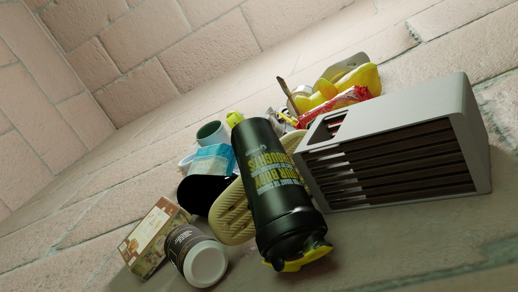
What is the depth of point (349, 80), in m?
0.800
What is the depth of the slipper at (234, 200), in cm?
63.8
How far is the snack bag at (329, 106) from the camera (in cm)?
77.1
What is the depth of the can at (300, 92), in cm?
98.0
